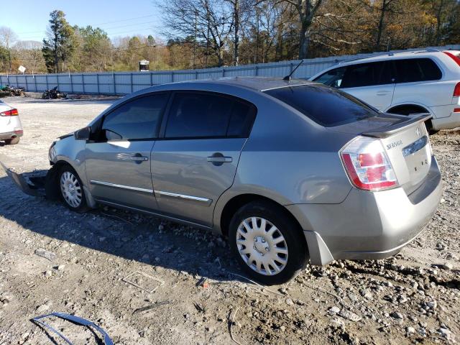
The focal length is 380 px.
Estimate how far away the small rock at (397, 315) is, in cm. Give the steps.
Edges: (390, 313), (403, 319)
Real size ≈ 10.1 cm
Size in pixels = sqrt((403 - 390)^2 + (319 - 313)^2) = 14 px
Depth = focal length * real size / size in pixels = 380 * 10.1 / 14 = 274.1 cm
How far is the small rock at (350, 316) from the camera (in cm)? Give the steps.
Edges: (339, 311), (360, 320)
Real size ≈ 16.4 cm
Size in pixels = sqrt((360 - 339)^2 + (320 - 311)^2) = 23 px
Depth = focal length * real size / size in pixels = 380 * 16.4 / 23 = 271.0 cm
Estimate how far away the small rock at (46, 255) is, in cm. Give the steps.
Edges: (35, 250), (55, 258)
Real size ≈ 23.0 cm
Size in pixels = sqrt((55 - 35)^2 + (258 - 250)^2) = 22 px
Depth = focal length * real size / size in pixels = 380 * 23.0 / 22 = 397.3 cm
